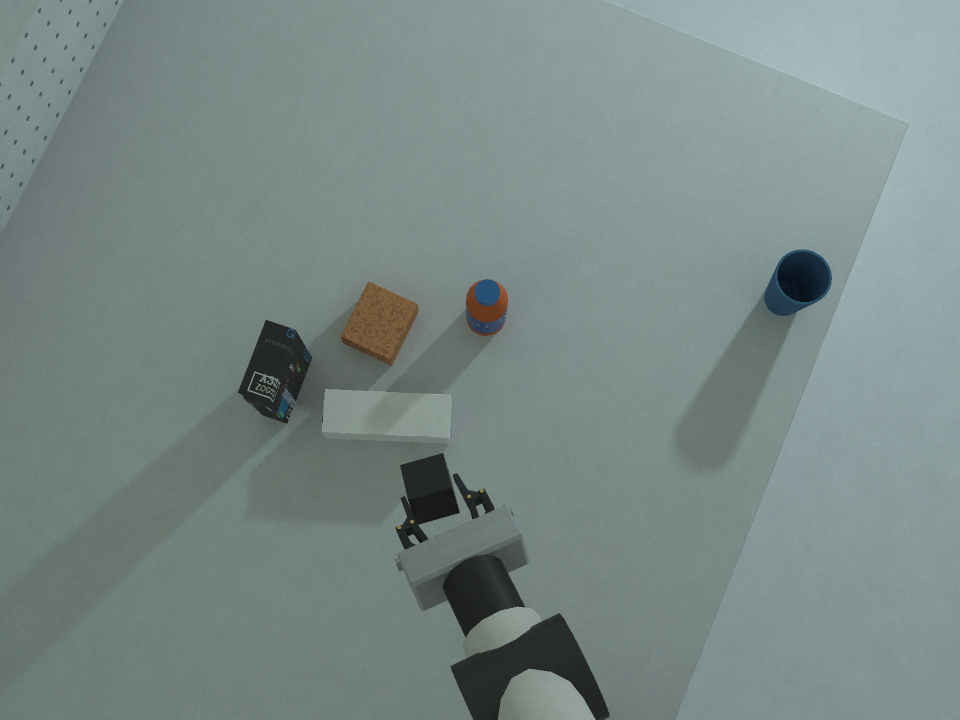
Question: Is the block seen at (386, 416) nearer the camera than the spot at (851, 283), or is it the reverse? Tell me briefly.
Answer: That would be the block seen at (386, 416).

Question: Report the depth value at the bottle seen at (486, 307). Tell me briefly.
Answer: I'd say 5.2ft.

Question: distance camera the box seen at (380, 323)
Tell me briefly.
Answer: Roughly 5.4ft.

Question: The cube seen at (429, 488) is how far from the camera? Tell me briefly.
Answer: Estimated at 4.7ft.

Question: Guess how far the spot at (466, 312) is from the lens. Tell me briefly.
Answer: 5.4ft or so.

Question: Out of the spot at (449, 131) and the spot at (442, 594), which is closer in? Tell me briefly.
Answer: That's the spot at (442, 594).

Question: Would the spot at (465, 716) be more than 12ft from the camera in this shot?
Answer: no

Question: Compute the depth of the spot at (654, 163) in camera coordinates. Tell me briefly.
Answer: Close to 5.7ft.

